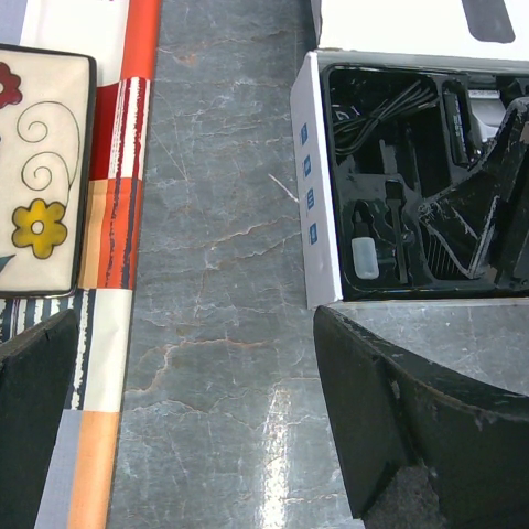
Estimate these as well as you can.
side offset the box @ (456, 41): 22.5 cm right
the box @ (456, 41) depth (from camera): 36.9 cm
